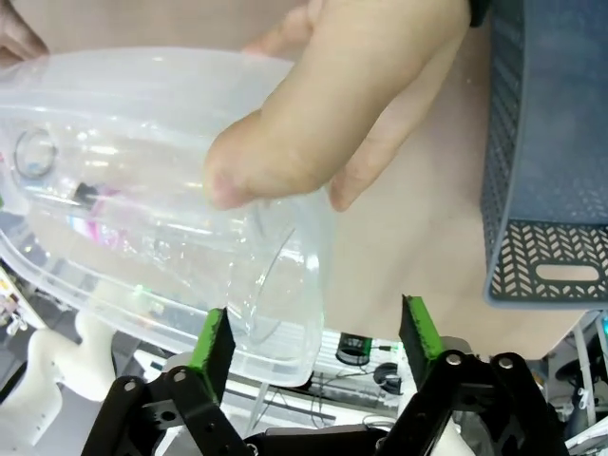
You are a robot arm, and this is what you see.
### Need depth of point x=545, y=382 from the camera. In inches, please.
About 53.8 inches.

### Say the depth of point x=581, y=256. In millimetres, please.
About 300 millimetres.

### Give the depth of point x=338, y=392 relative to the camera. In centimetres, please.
About 102.7 centimetres.

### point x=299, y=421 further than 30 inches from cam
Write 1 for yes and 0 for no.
1

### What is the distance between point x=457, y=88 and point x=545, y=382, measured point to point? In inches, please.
About 70.4 inches.

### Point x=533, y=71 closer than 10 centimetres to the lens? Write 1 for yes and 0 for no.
0

